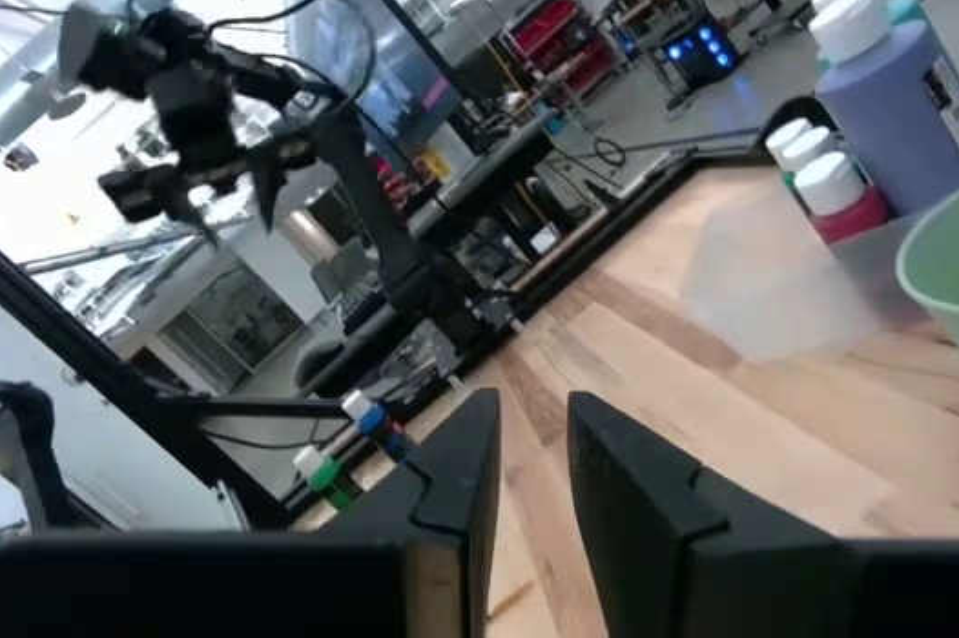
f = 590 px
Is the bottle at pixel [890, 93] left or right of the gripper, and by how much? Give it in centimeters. 18.5 cm right, approximately.
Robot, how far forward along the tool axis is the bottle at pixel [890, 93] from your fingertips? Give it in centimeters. About 20.5 cm, forward only.
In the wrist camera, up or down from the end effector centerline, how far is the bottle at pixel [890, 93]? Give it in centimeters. Roughly 5.7 cm up.
